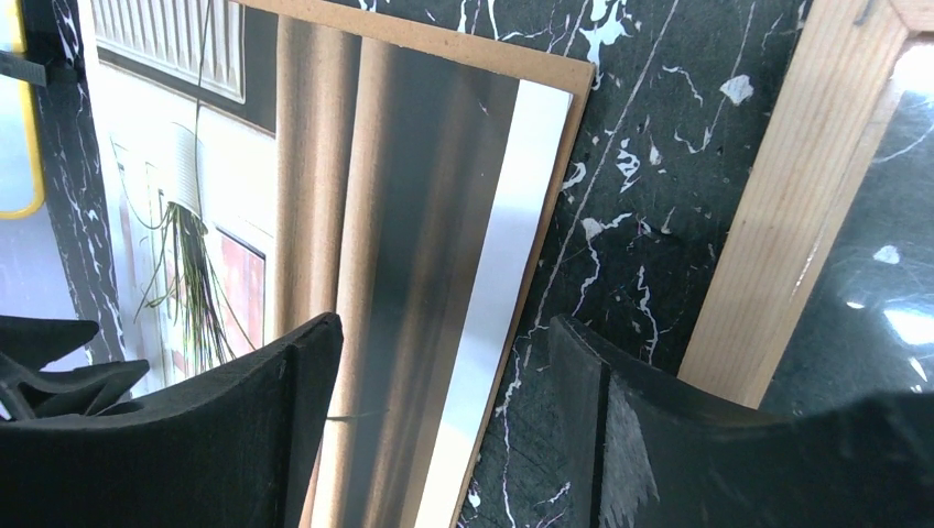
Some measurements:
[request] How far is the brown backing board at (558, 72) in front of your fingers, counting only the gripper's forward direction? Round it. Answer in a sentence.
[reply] The axial distance from the jaws to the brown backing board at (558, 72) is 4 centimeters.
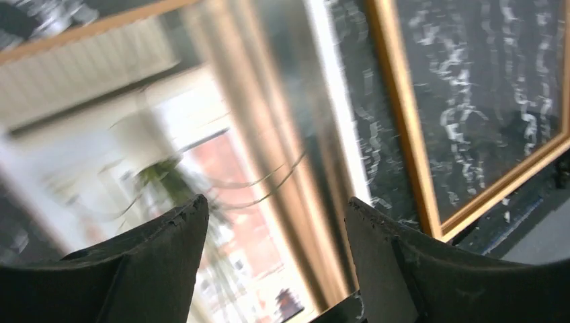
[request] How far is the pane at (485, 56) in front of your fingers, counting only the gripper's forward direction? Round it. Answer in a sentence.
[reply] The axial distance from the jaws to the pane at (485, 56) is 27 centimeters.
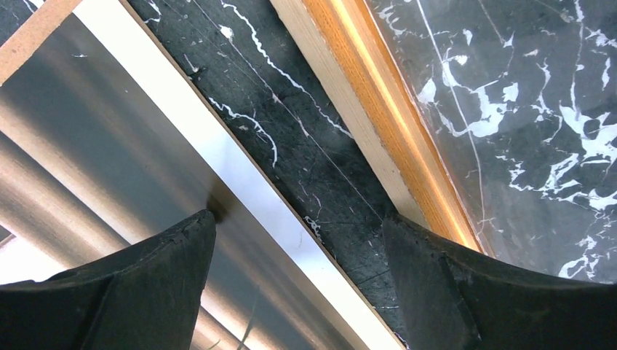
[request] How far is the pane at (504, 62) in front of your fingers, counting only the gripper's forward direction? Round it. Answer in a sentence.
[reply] The axial distance from the jaws to the pane at (504, 62) is 3 centimeters.
